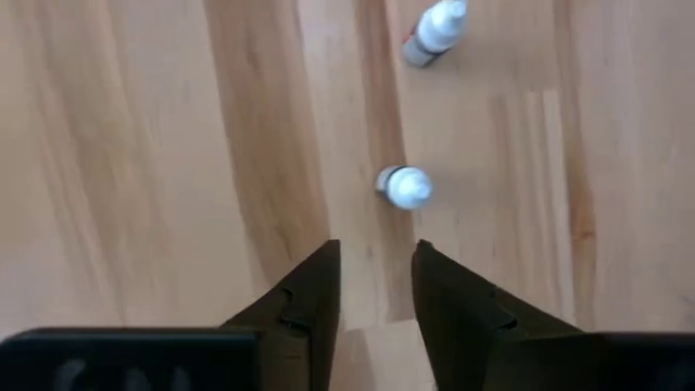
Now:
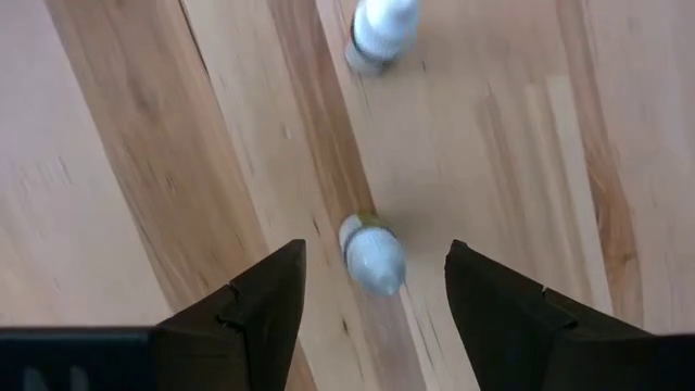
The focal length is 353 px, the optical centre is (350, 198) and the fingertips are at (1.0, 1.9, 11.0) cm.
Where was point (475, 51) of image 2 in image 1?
[494, 61]
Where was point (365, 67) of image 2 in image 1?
[417, 59]
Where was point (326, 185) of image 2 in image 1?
[373, 142]
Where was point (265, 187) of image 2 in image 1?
[329, 136]
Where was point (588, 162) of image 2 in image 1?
[565, 157]
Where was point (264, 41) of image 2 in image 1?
[347, 32]
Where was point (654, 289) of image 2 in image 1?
[605, 262]
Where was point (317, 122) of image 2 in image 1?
[374, 96]
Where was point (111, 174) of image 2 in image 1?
[219, 109]
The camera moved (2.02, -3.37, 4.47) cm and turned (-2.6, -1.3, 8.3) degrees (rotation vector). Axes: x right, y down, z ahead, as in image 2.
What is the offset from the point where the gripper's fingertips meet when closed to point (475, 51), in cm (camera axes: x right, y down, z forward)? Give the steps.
Match in image 1: (494, 61)
Lens distortion: small
Corrected for the turn = (494, 61) rotated by (2.6, 1.3, -8.3) degrees = (483, 20)
Parallax in y = 20 - 51 = -31 px
Pixels from centre = 20 - 198 = -178 px
Depth = (focal length * move down - pixels from centre * move ahead) / parallax = (353 * (-3.37) - (-178) * 4.47) / (-31) = (-1189.61 - (-795.66)) / (-31) = -393.95 / (-31) = 12.7 cm
Right of the camera = (x - centre x) * depth / focal length = (475 - 350) * 12.7 / 353 = 4.5 cm
Down from the camera = (y - centre y) * depth / focal length = (51 - 198) * 12.7 / 353 = -5.3 cm
From the fingertips = (right, down, depth) - fingertips = (4.5, -5.3, 12.7) - (1.0, 1.9, 11.0) = (3.5, -7.2, 1.7) cm
Between the fingers? no
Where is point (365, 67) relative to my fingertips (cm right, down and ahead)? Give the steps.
Match in image 1: (417, 59)
Lens distortion: small
Corrected for the turn = (417, 59) rotated by (2.6, 1.3, -8.3) degrees = (404, 31)
Parallax in x = 404 - 365 = 39 px
Pixels from centre = 404 - 350 = 54 px
Depth = (focal length * move right - pixels from centre * move ahead) / parallax = (353 * 2.02 - 54 * 4.47) / 39 = (713.06 - 241.38) / 39 = 471.68 / 39 = 12.1 cm
Right of the camera = (x - centre x) * depth / focal length = (365 - 350) * 12.1 / 353 = 0.5 cm
Down from the camera = (y - centre y) * depth / focal length = (67 - 198) * 12.1 / 353 = -4.5 cm
From the fingertips = (right, down, depth) - fingertips = (0.5, -4.5, 12.1) - (1.0, 1.9, 11.0) = (-0.5, -6.4, 1.1) cm
Between the fingers? no
